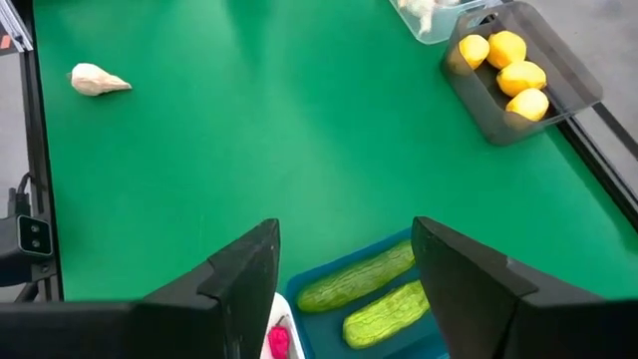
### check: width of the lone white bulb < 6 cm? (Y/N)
Y.

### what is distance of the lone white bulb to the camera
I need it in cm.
46.8 cm.

